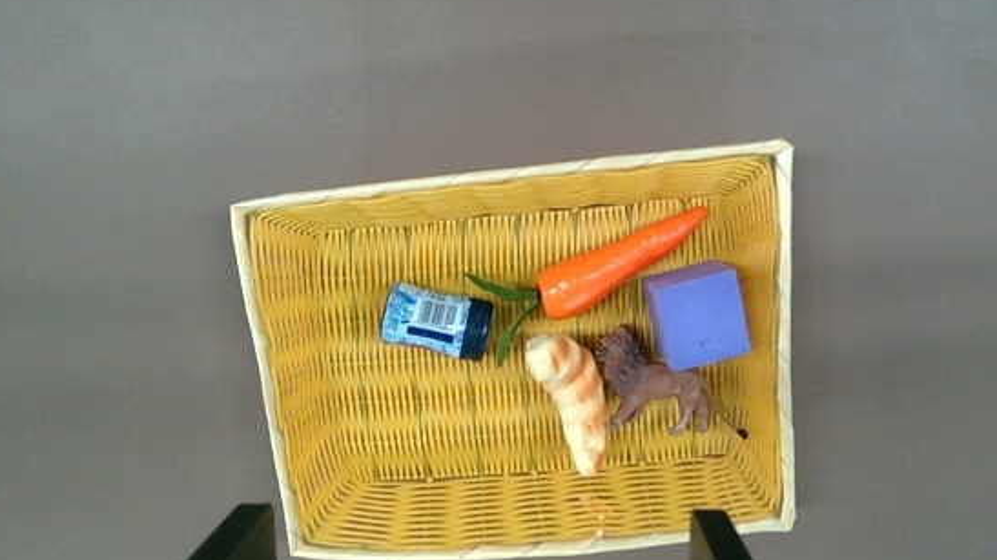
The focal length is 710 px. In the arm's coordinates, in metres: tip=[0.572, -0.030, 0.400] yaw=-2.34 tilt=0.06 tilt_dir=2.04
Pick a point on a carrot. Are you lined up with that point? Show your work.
Carrot: pixel (575, 283)
Spot straight below the gripper: (526, 260)
Error right in the image ≈ 0.036 m
Error up in the image ≈ -0.013 m
Image right, in the arm's axes = (cos(yaw), sin(yaw)) = (cos(-2.34), sin(-2.34)) = (-0.696, -0.718)
Image up, in the arm's axes = (-sin(yaw), cos(yaw)) = (0.718, -0.696)
Move = error right · image right + error up · image up = 0.036 · (-0.696, -0.718) + (-0.013) · (0.718, -0.696) = (-0.034, -0.017) m
Target = tip + move = (0.572, -0.030) + (-0.034, -0.017) = (0.538, -0.047) m
Distance to move = √((-0.034)² + (-0.017)²) = 0.038 m
Lined up (within 0.02 m)? 0.038 ≥ 0.02, so no
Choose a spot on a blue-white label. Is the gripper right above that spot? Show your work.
Blue-white label: pixel (420, 318)
Spot straight below the gripper: (526, 260)
Error right in the image ≈ -0.077 m
Error up in the image ≈ -0.036 m
Image right, in the arm's axes = (cos(yaw), sin(yaw)) = (cos(-2.34), sin(-2.34)) = (-0.696, -0.718)
Image up, in the arm's axes = (-sin(yaw), cos(yaw)) = (0.718, -0.696)
Move = error right · image right + error up · image up = -0.077 · (-0.696, -0.718) + (-0.036) · (0.718, -0.696) = (0.028, 0.080) m
Target = tip + move = (0.572, -0.030) + (0.028, 0.080) = (0.600, 0.050) m
Distance to move = √(0.028² + 0.080²) = 0.085 m
Lined up (within 0.02 m)? 0.085 ≥ 0.02, so no
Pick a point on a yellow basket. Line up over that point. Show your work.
Yellow basket: pixel (416, 455)
Spot straight below the gripper: (526, 260)
Error right in the image ≈ -0.092 m
Error up in the image ≈ -0.162 m
Image right, in the arm's axes = (cos(yaw), sin(yaw)) = (cos(-2.34), sin(-2.34)) = (-0.696, -0.718)
Image up, in the arm's axes = (-sin(yaw), cos(yaw)) = (0.718, -0.696)
Move = error right · image right + error up · image up = -0.092 · (-0.696, -0.718) + (-0.162) · (0.718, -0.696) = (-0.052, 0.179) m
Target = tip + move = (0.572, -0.030) + (-0.052, 0.179) = (0.520, 0.149) m
Distance to move = √((-0.052)² + 0.179²) = 0.186 m
Lined up before the move (within 0.02 m)? 0.186 ≥ 0.02, so no
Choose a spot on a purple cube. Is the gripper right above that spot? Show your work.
Purple cube: pixel (697, 300)
Spot straight below the gripper: (526, 260)
Error right in the image ≈ 0.121 m
Error up in the image ≈ -0.020 m
Image right, in the arm's axes = (cos(yaw), sin(yaw)) = (cos(-2.34), sin(-2.34)) = (-0.696, -0.718)
Image up, in the arm's axes = (-sin(yaw), cos(yaw)) = (0.718, -0.696)
Move = error right · image right + error up · image up = 0.121 · (-0.696, -0.718) + (-0.020) · (0.718, -0.696) = (-0.099, -0.073) m
Target = tip + move = (0.572, -0.030) + (-0.099, -0.073) = (0.473, -0.103) m
Distance to move = √((-0.099)² + (-0.073)²) = 0.123 m
Lined up (within 0.02 m)? 0.123 ≥ 0.02, so no
